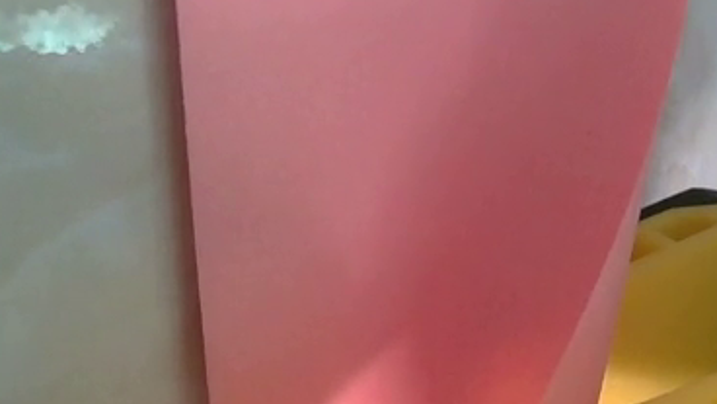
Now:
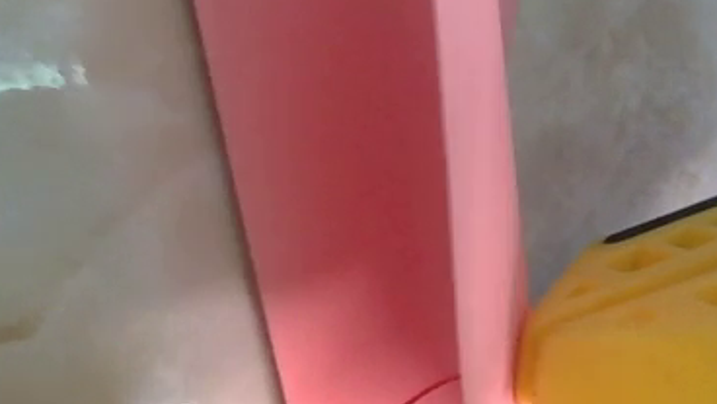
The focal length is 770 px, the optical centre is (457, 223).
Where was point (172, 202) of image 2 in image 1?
[50, 272]
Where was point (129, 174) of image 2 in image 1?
out of view
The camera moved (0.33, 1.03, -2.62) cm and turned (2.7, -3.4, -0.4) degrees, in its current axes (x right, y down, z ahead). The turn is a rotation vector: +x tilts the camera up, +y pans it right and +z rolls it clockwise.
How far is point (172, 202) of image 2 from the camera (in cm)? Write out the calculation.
Match in image 1: (50, 272)
Lens distortion: small
Without the rotation = (50, 272) rotated by (-2.7, 3.4, 0.4) degrees = (105, 304)
Disparity in y = 304 - 202 = 102 px
Pixels from centre = 304 - 223 = 81 px
Depth = (focal length * move down - pixels from centre * move ahead) / disparity = (770 * 1.03 - 81 * (-2.62)) / 102 = (793.1 - (-212.22)) / 102 = 1005.32 / 102 = 9.9 cm
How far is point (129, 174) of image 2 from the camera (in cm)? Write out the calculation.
Match in image 1: out of view, so can't triangulate
Depth by eye ≈ 9.2 cm
